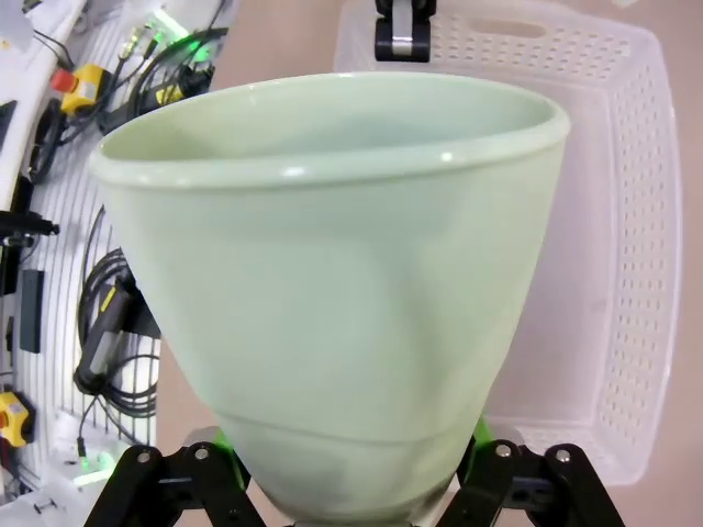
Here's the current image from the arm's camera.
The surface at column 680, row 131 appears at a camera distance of 0.241 metres.
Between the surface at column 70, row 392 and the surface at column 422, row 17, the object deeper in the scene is the surface at column 70, row 392.
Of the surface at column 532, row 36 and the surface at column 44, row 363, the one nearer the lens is the surface at column 532, row 36.
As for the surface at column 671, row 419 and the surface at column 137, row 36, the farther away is the surface at column 137, row 36.
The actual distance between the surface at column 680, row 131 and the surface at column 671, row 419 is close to 0.241 metres.
